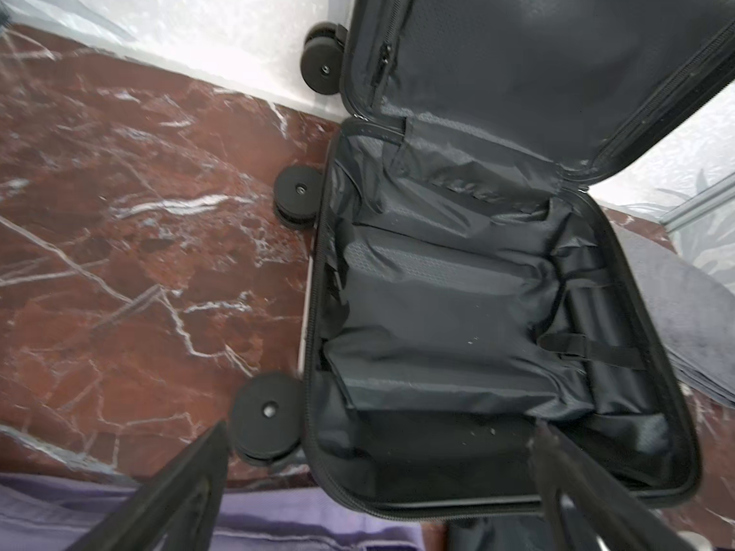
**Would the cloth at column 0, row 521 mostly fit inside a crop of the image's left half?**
Yes.

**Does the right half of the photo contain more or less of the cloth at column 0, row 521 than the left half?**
Less.

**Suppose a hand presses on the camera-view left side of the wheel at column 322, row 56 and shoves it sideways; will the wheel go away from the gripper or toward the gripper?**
Toward the gripper.

